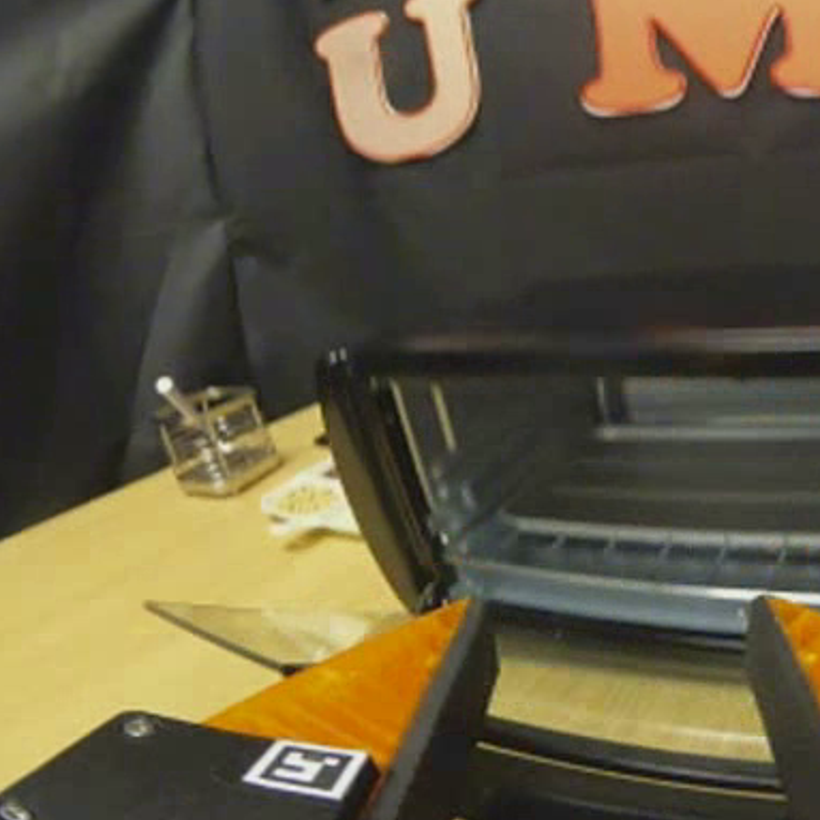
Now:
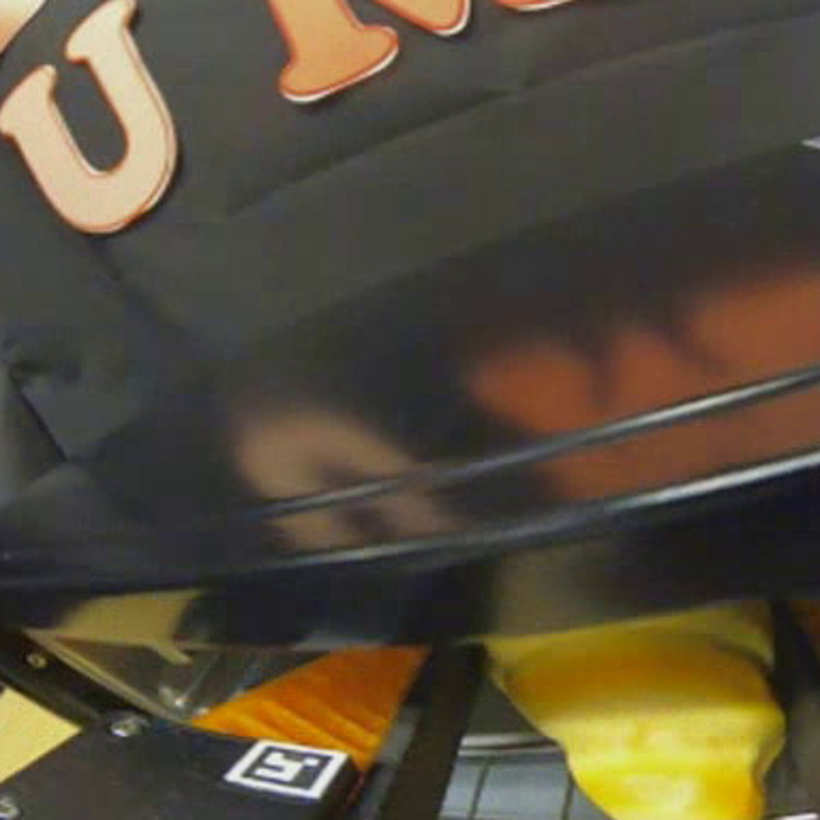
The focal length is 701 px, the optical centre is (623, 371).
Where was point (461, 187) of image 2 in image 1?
[695, 215]
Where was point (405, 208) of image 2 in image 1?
[645, 218]
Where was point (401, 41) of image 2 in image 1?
[687, 90]
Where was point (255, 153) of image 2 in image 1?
[536, 139]
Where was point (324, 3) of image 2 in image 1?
[639, 39]
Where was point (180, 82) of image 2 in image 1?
[498, 66]
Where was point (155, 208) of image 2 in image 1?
[433, 156]
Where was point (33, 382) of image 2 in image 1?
[245, 258]
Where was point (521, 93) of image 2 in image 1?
[759, 156]
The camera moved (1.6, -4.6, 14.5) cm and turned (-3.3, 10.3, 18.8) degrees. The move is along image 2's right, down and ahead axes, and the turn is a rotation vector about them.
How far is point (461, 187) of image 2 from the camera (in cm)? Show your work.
Match in image 1: (695, 215)
Lens distortion: too large to triangulate
Depth by eye ≈ 59.3 cm
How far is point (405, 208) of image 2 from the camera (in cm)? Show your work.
Match in image 1: (645, 218)
Lens distortion: too large to triangulate
Depth by eye ≈ 60.8 cm
